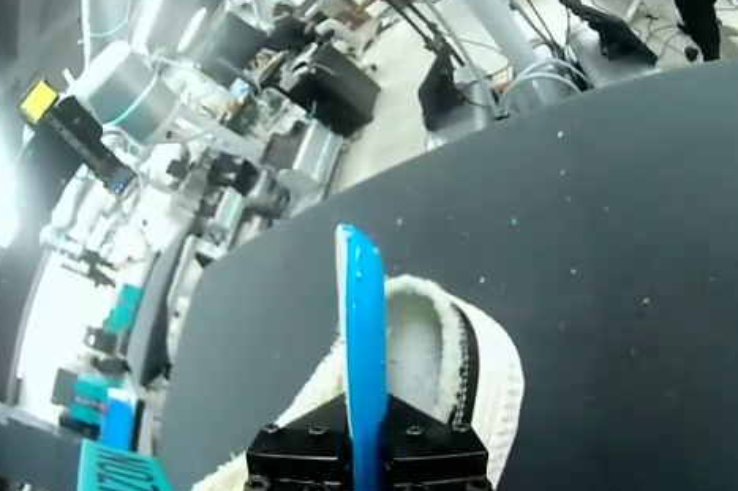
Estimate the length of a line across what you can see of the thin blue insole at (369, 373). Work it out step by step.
Actual size ≈ 1.1 cm
Opposite edges: (345, 375), (386, 372)
Apparent size = √((386 - 345)² + (375 - 372)²) = 41 px
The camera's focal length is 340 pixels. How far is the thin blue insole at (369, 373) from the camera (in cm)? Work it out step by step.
Distance = focal length · actual size / apparent size = 340 · 1.1 / 41 = 9.1 cm
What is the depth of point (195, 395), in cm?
41.9
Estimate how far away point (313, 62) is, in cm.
171.8
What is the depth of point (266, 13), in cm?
355.4
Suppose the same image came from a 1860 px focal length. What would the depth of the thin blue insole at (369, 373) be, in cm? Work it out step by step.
Distance = focal length · actual size / apparent size = 1860 · 1.1 / 41 = 49.9 cm
